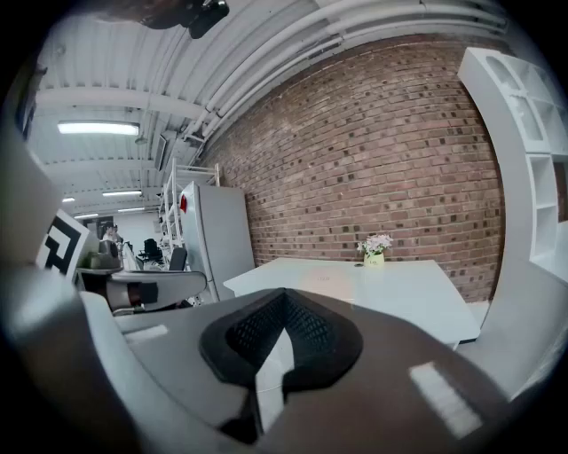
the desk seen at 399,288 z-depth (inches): 17.0
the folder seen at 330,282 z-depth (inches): 21.2
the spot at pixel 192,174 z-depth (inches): 57.1
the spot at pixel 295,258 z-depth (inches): 45.3
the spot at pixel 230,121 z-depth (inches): 61.1
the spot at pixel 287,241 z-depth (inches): 46.9
